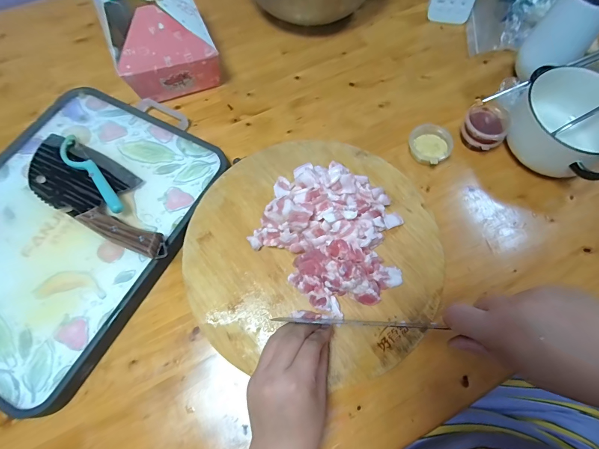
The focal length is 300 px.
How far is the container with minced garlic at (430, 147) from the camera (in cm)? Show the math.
Edges: (408, 144), (453, 144)
True span: about 6.7 cm
Span in the image = 453 - 408 = 45 px
Depth = focal length * true span / span in the image = 300 * 6.7 / 45 = 44.7 cm
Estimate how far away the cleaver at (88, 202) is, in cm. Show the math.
Edges: (30, 162), (167, 243)
True span: about 21.1 cm
Span in the image = sqrt((167 - 30)^2 + (243 - 162)^2) = 159 px
Depth = focal length * true span / span in the image = 300 * 21.1 / 159 = 39.8 cm
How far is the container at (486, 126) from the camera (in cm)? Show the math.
Edges: (486, 103), (486, 151)
True span: about 7.3 cm
Span in the image = 151 - 103 = 48 px
Depth = focal length * true span / span in the image = 300 * 7.3 / 48 = 45.6 cm
